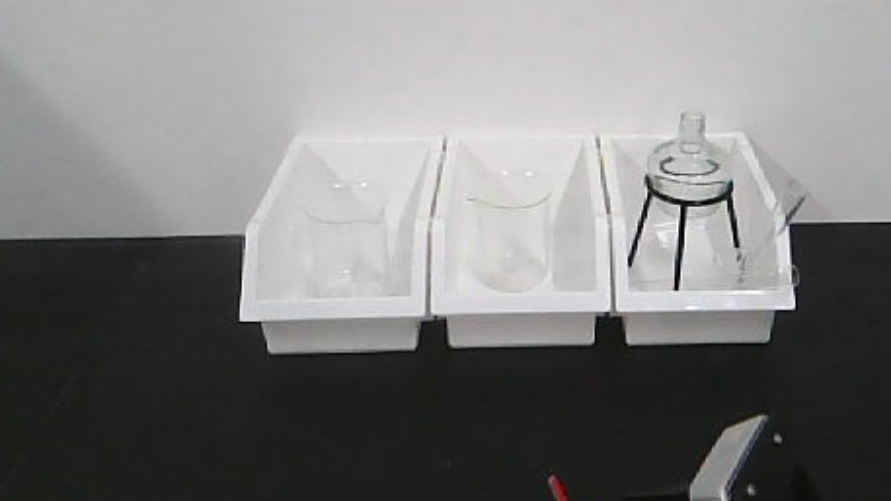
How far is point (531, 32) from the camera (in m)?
0.96
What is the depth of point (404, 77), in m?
0.97
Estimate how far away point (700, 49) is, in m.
0.97
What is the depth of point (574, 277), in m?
0.96
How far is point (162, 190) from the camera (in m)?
1.02
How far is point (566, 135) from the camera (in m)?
1.00
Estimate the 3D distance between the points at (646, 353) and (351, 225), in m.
0.35
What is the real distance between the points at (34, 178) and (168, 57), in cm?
20.1
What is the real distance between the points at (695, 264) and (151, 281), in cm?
54.4
